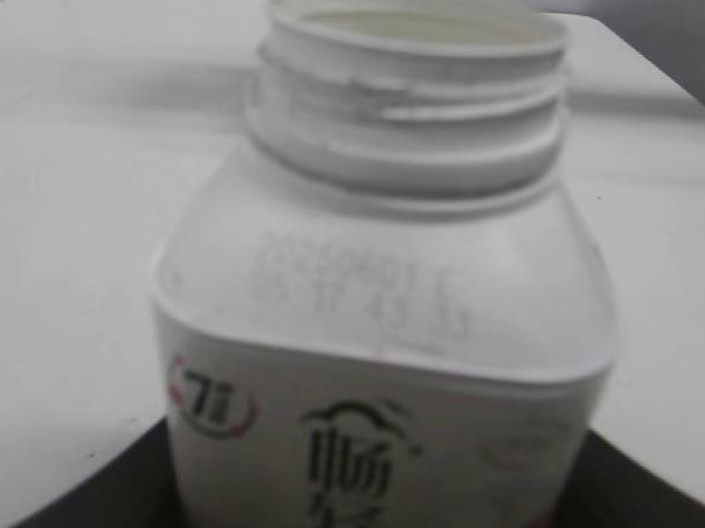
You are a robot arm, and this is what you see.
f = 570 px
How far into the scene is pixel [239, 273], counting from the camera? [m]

0.221 metres.

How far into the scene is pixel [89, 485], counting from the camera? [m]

0.080 metres.

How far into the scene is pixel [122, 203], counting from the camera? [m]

0.258 metres.

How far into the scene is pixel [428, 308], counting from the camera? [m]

0.210 metres.

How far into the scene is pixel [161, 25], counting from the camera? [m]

0.498 metres.

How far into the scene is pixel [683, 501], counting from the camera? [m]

0.074 metres.

